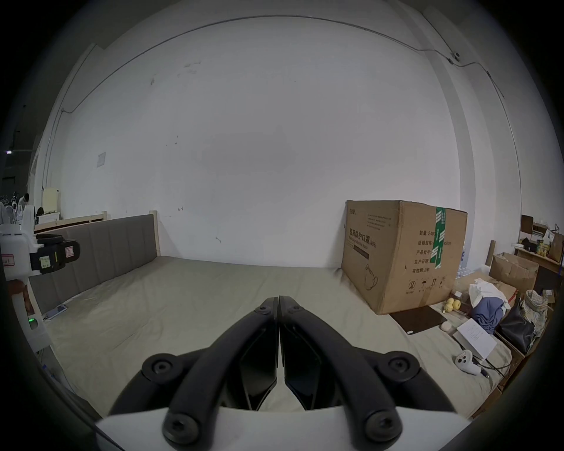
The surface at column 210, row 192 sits 113 cm from the camera.
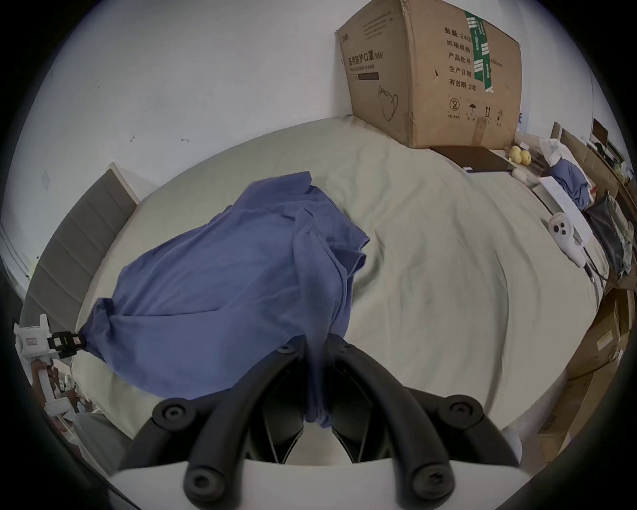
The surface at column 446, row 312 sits 20 cm from the camera.
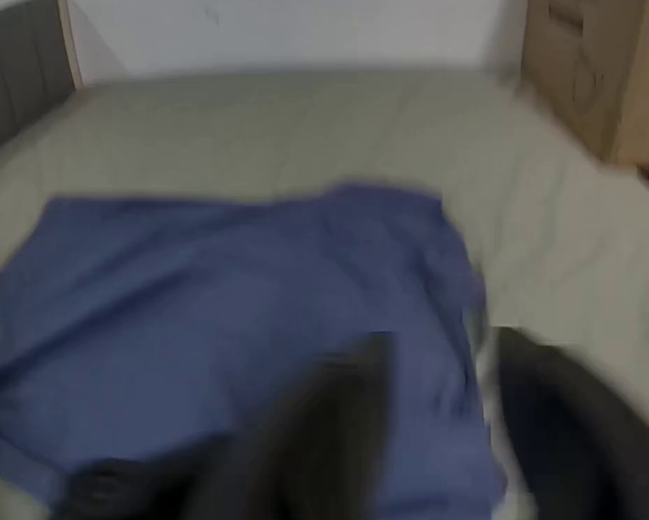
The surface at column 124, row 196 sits 59 cm from the camera.
